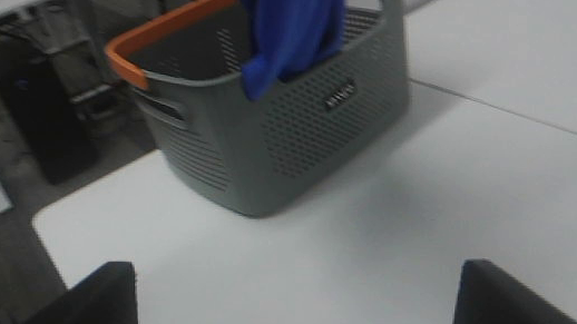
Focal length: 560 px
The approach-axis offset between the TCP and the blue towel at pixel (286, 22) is 41.5 centimetres.
